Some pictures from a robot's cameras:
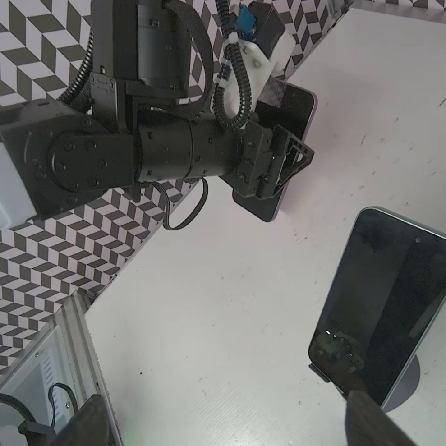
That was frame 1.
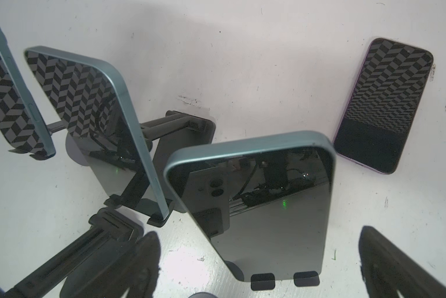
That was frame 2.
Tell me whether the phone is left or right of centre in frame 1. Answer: Right.
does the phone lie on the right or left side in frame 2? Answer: Right.
